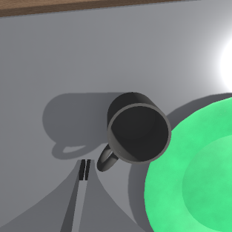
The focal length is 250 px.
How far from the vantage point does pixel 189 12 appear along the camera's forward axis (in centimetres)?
31.2

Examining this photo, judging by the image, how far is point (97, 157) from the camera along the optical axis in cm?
35.3

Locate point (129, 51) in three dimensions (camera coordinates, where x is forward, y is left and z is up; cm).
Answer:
(32.1, -1.8, 8.2)

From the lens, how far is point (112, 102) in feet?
1.10

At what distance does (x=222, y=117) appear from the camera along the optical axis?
0.33 m

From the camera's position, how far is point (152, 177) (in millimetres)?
341

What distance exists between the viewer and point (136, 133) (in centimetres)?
34.2

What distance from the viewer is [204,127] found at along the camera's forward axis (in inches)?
13.14

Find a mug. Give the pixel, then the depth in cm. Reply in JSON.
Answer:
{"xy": [134, 131], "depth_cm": 34.1}

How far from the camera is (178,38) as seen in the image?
0.32 metres

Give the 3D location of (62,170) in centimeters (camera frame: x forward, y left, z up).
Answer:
(35.6, 7.6, -7.9)
